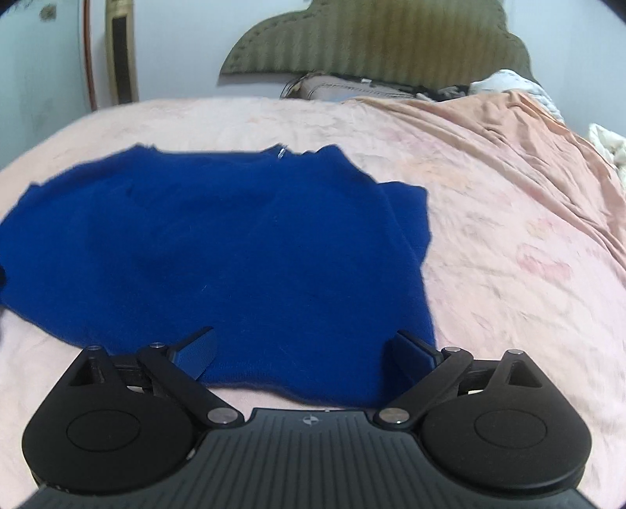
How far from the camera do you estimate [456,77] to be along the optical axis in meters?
1.201

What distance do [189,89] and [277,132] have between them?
114.1cm

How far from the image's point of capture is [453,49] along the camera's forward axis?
108.5cm

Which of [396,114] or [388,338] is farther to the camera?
[396,114]

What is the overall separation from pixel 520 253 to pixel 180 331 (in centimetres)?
29.5

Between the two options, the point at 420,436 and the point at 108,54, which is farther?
the point at 108,54

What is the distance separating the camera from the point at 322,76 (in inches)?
43.79

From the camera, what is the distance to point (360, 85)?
1.091 metres

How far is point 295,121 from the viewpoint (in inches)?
17.99

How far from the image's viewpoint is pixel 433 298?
7.43 inches

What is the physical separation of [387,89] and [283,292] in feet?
4.269

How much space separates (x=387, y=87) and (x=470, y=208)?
1.191 metres

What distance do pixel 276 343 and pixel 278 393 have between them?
0.027 metres

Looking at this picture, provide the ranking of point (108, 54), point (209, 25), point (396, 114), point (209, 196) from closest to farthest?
point (209, 196), point (396, 114), point (108, 54), point (209, 25)

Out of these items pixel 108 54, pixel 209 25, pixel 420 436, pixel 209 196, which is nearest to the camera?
pixel 420 436

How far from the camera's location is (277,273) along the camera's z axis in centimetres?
17.7

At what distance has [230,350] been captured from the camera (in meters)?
0.140

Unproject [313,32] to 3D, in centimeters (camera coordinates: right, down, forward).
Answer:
(2.1, -105.5, 103.3)

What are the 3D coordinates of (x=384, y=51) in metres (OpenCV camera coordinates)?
(0.369, -1.023, 1.112)

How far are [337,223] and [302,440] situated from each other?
17.1cm

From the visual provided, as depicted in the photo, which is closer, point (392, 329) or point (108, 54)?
point (392, 329)

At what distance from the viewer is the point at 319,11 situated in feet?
3.152

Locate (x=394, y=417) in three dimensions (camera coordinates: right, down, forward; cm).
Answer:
(1.9, 3.5, 5.7)
